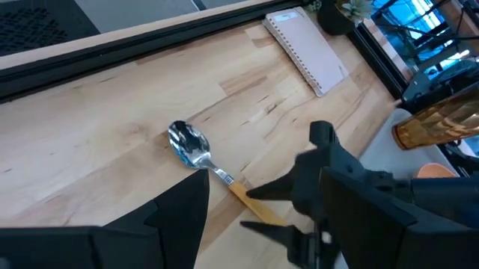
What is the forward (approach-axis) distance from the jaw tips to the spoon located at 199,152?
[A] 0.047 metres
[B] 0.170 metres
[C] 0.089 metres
[B] 0.170 metres

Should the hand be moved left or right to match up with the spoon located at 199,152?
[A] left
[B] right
[A] left

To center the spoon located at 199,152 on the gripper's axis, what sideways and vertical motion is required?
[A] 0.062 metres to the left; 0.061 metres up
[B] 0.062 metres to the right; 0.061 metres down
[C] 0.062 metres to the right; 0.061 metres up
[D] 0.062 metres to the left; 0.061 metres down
[D] 0.062 metres to the left; 0.061 metres down

